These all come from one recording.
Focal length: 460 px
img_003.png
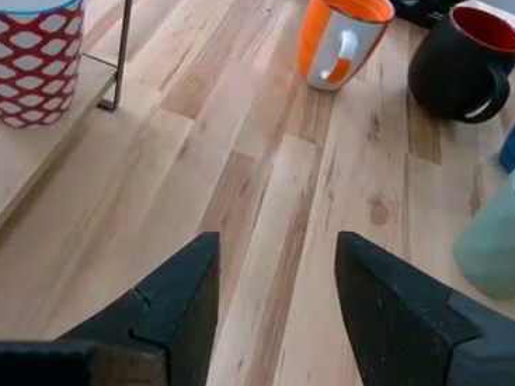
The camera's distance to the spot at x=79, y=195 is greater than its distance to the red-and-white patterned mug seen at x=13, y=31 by 10.5 cm.
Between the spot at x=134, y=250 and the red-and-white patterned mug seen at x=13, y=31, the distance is 17.1 cm.
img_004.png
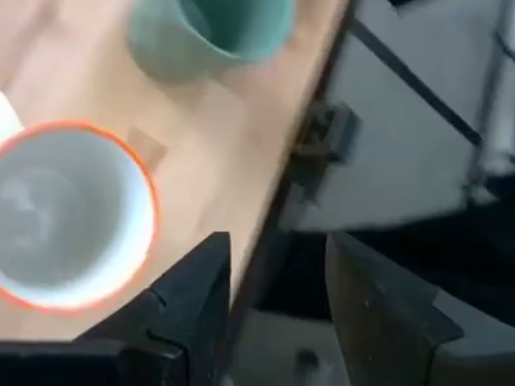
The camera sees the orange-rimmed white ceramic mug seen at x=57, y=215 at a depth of 29.4 cm.
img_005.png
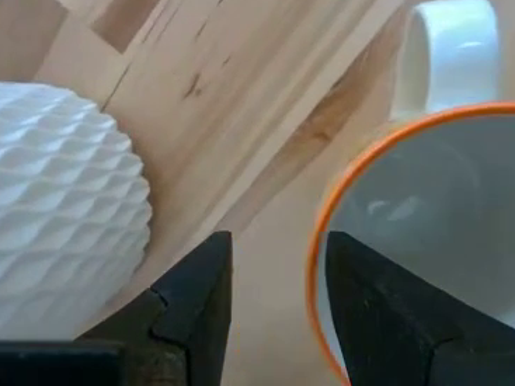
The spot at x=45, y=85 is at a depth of 22.4 cm.
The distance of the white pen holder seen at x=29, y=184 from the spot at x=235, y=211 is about 10.3 cm.
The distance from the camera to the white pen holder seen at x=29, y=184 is 14.0 cm.
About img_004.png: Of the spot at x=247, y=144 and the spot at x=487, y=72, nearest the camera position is the spot at x=247, y=144.
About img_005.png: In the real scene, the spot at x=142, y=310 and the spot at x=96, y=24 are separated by 18.7 cm, point to point.
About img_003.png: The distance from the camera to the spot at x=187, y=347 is 6.7 cm.
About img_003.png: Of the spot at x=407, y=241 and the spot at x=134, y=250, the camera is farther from the spot at x=407, y=241.
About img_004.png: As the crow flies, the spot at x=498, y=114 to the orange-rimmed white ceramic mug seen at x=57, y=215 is 245.4 cm.
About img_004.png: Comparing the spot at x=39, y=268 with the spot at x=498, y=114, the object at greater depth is the spot at x=498, y=114.
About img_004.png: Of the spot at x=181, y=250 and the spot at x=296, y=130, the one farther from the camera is the spot at x=296, y=130.
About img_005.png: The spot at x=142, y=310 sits 6.7 cm from the camera.
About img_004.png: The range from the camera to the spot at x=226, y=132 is 37.7 cm.
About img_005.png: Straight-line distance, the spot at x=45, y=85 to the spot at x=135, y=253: 9.8 cm.
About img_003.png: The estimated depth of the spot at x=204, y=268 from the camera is 8.3 cm.
